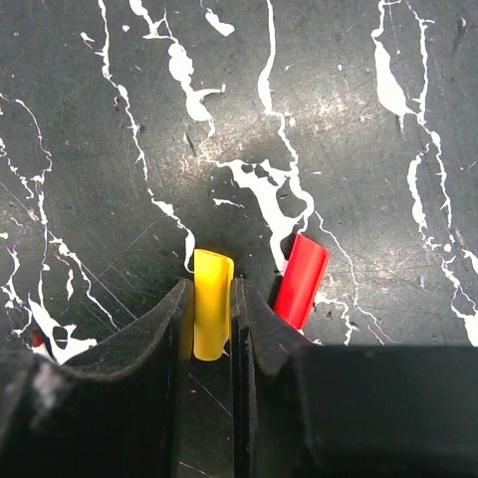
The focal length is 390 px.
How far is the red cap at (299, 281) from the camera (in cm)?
15.0
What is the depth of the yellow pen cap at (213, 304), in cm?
15.4
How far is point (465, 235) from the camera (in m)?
0.15
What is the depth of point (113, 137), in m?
0.14
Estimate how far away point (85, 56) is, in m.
0.14
